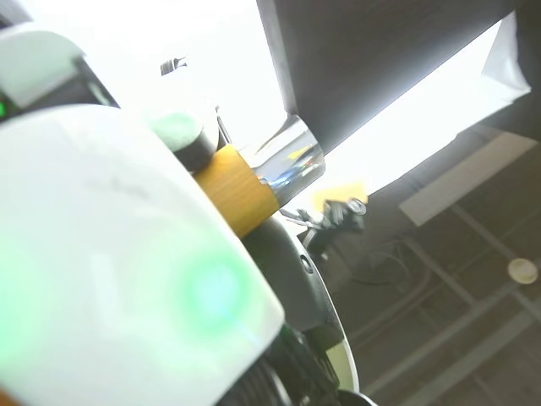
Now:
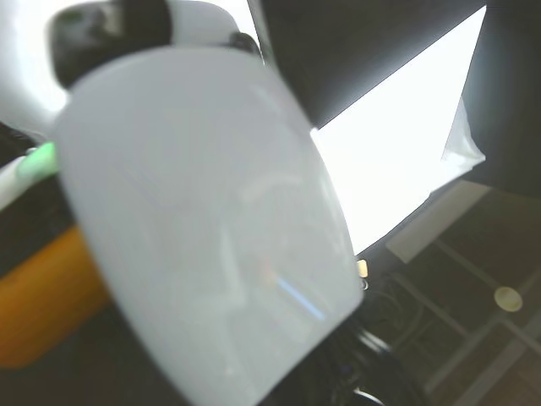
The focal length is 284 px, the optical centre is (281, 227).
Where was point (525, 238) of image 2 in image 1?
out of view
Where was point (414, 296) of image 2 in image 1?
[423, 261]
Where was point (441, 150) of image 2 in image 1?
[479, 74]
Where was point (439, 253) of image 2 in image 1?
[455, 218]
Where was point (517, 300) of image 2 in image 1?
[532, 273]
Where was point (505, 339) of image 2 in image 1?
[512, 311]
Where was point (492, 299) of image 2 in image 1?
[505, 270]
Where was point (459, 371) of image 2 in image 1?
[459, 338]
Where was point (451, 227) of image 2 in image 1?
[472, 192]
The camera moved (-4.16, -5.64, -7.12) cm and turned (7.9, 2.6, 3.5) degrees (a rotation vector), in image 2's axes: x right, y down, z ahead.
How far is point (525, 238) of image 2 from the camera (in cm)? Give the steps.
Same point in image 1: out of view, so can't triangulate
Estimated depth ≈ 197.4 cm
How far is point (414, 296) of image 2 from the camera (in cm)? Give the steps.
Same point in image 1: (423, 261)
Lens distortion: small
Without the rotation = (423, 261) rotated by (-7.9, -2.6, -3.5) degrees = (413, 292)
Disparity in y = 292 − 296 = -4 px, too small to triangulate
Estimated depth ≈ 204.0 cm
